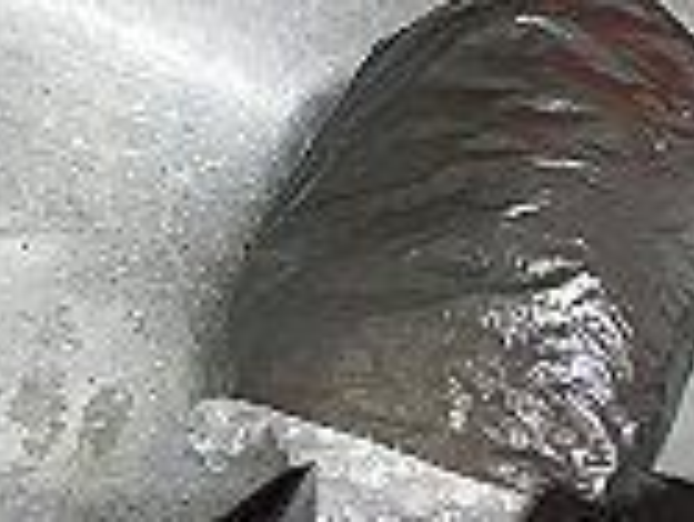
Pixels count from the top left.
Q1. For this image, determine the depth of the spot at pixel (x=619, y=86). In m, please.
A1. 0.237 metres or so.

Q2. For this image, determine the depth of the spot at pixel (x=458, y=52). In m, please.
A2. 0.259 metres or so.

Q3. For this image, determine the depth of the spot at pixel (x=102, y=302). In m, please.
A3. 0.334 metres or so.

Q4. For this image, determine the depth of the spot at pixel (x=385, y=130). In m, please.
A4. 0.258 metres or so.

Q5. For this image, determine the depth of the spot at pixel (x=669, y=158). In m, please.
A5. 0.228 metres or so.

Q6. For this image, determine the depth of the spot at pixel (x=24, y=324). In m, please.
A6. 0.318 metres or so.

